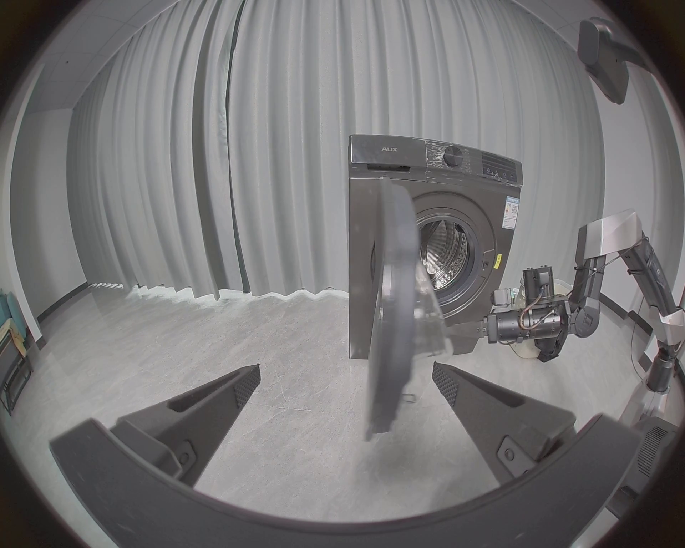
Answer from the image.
[INFO] sensor-to-spot at pixel (x=458, y=363) distance: 71.5 centimeters
[INFO] the spot at pixel (x=258, y=242) / the spot at pixel (x=498, y=233) distance: 126.3 centimeters
[INFO] more distant of the spot at pixel (x=258, y=242) / the spot at pixel (x=498, y=233): The spot at pixel (x=258, y=242)
[INFO] far object the spot at pixel (x=306, y=169) vs the spot at pixel (x=344, y=409): The spot at pixel (x=306, y=169)
[INFO] the spot at pixel (x=184, y=171) depth (from camera): 79.7 centimeters
[INFO] Euclidean the spot at pixel (x=306, y=169)–the spot at pixel (x=344, y=409): 114.7 centimeters
[INFO] the spot at pixel (x=201, y=227) camera range: 94.3 centimeters
